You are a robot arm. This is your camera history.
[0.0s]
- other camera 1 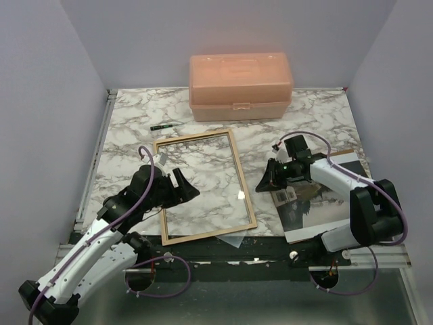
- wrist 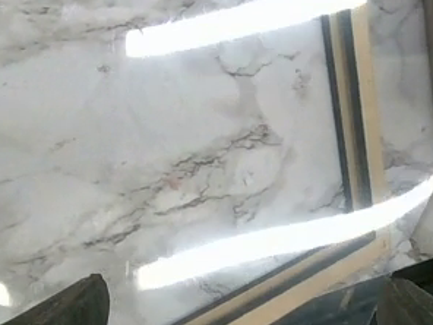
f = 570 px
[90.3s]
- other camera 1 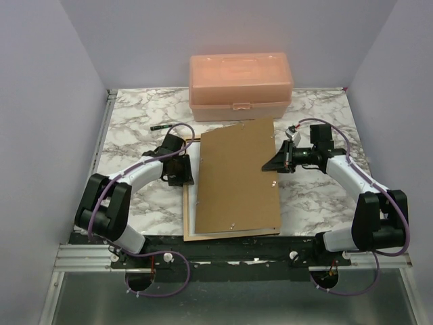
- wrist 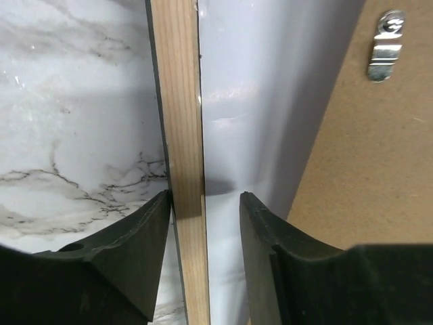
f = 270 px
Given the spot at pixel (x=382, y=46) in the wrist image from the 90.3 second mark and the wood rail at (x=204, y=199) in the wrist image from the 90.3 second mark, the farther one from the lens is the wood rail at (x=204, y=199) in the wrist image from the 90.3 second mark.
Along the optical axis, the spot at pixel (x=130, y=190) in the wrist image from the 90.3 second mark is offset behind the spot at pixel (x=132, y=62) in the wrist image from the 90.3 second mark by 3.3 cm.
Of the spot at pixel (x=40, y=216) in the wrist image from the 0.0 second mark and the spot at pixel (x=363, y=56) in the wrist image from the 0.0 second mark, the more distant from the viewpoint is the spot at pixel (x=363, y=56) in the wrist image from the 0.0 second mark.
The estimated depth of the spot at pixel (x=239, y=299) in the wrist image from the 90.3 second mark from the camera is 23.6 cm.
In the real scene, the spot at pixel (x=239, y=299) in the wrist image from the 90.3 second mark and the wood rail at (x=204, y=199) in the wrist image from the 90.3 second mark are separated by 13.5 cm, point to point.
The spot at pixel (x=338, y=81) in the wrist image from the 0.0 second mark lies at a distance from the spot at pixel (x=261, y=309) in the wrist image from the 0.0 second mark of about 15.4 cm.
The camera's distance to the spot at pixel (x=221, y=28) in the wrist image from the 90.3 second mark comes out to 11.5 cm.
